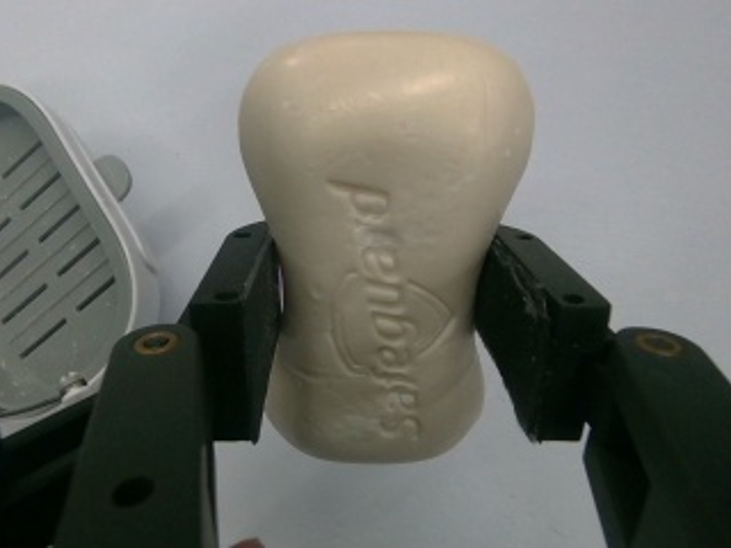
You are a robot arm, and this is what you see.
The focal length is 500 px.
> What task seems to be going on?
Moving a bar of soap, perhaps to or from a soap dish
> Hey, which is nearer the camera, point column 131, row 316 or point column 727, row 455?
Point column 727, row 455.
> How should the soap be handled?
Grip it firmly but gently around its narrow middle, since it can be slippery.
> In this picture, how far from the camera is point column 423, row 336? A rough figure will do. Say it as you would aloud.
Ninety-eight millimetres.
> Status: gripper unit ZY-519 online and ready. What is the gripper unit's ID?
ZY-519
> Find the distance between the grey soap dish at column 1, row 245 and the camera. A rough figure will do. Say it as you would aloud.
One hundred ninety millimetres.
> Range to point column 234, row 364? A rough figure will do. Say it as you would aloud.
Seventy-eight millimetres.
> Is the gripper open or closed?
The gripper is closed around the bar of soap.
